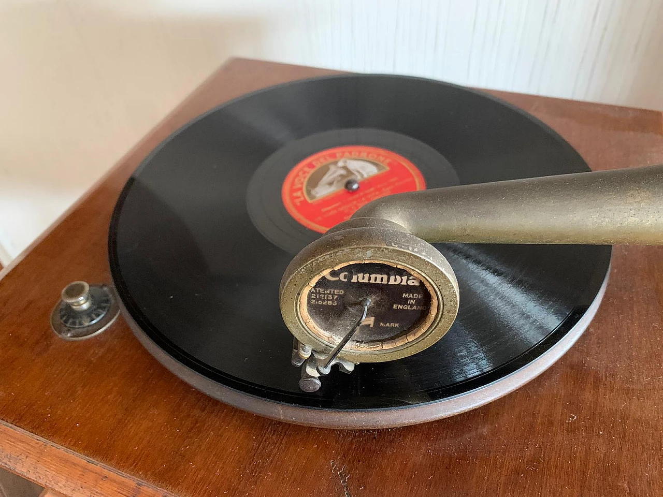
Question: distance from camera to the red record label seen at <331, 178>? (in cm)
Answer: 41.8 cm

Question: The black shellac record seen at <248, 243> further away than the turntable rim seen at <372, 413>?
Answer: Yes

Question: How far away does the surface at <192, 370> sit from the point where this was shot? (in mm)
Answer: 316 mm

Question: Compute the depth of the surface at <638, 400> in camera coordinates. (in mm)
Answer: 319 mm

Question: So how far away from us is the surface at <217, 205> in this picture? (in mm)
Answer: 385 mm

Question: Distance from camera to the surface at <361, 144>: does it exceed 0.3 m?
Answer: Yes

